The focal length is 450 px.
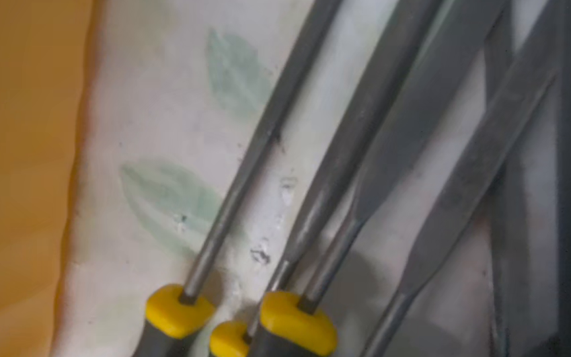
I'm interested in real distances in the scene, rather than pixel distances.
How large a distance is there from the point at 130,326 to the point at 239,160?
2.15 inches

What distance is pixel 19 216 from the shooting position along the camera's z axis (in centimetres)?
10.0

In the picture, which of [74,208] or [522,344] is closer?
[522,344]

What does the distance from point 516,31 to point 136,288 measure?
10.2 cm

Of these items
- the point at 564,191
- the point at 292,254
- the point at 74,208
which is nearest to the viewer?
the point at 564,191

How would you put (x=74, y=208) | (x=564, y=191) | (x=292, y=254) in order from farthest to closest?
(x=74, y=208), (x=292, y=254), (x=564, y=191)

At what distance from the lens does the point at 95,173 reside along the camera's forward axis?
119 millimetres

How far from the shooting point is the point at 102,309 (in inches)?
4.88

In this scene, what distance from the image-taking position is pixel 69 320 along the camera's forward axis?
129mm

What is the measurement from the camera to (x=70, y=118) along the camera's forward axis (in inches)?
4.35

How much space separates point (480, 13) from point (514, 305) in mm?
53

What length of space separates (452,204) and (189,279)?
0.060 meters

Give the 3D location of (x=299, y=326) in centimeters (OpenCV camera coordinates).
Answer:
(0.3, 2.7, 8.6)

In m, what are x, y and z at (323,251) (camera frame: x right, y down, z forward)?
(0.009, 0.016, 0.100)

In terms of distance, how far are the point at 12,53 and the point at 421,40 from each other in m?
0.076

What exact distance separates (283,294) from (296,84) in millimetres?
40

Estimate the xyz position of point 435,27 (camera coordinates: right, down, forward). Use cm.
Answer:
(2.8, -2.6, 8.9)

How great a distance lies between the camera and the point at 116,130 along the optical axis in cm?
11.5

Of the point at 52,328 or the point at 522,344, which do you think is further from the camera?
the point at 52,328

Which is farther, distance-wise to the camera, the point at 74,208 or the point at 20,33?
the point at 74,208

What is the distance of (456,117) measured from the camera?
8.9 centimetres

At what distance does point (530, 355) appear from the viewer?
3.33 inches

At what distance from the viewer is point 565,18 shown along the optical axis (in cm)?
8.0
